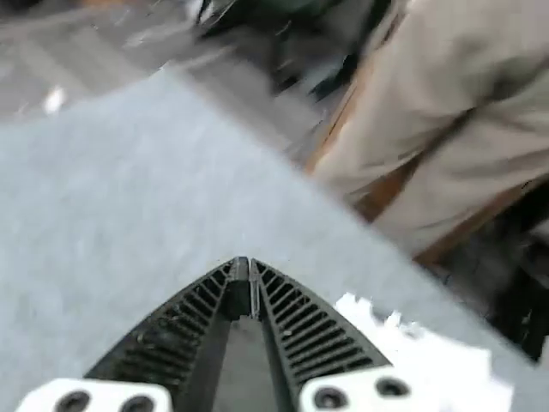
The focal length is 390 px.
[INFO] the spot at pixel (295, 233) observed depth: 0.39 meters
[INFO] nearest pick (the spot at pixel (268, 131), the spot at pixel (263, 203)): The spot at pixel (263, 203)
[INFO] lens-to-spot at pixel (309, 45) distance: 1.77 meters
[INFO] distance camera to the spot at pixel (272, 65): 1.65 meters
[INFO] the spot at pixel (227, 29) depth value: 1.75 meters
